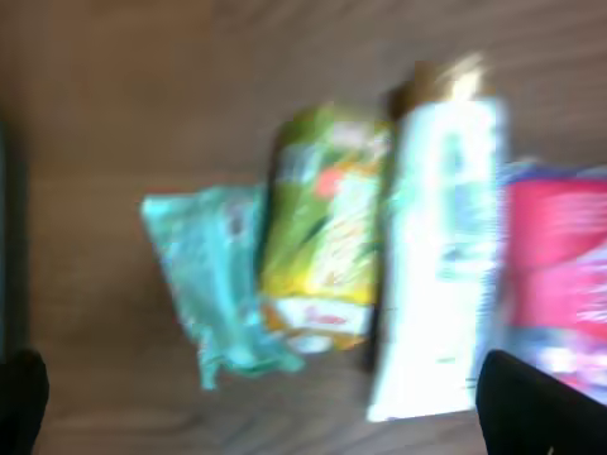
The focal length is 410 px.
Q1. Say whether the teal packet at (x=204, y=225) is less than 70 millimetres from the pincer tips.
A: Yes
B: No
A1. B

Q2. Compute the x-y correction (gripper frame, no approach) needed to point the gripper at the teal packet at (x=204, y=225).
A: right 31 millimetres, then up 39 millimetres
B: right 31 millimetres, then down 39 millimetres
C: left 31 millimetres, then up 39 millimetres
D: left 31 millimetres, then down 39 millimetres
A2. D

